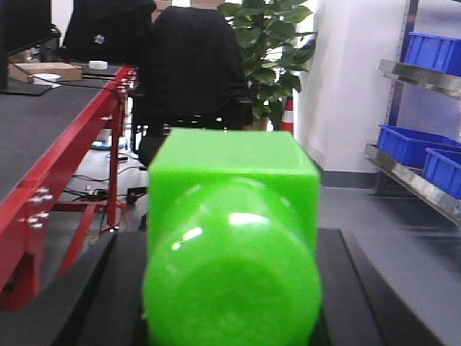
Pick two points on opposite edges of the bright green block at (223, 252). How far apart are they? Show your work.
Actual size: about 2.9 cm
Edge pixels: (147, 252), (315, 252)
Size in the image = 315 - 147 = 168 px
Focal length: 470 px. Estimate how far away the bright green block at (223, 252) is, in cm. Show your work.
Distance from the camera = focal length * actual size / size in the image = 470 * 2.9 / 168 = 8.1 cm
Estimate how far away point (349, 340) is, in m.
0.08
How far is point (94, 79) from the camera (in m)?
2.11
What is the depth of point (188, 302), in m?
0.08
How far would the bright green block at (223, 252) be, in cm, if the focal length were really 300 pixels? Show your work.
Distance from the camera = focal length * actual size / size in the image = 300 * 2.9 / 168 = 5.2 cm
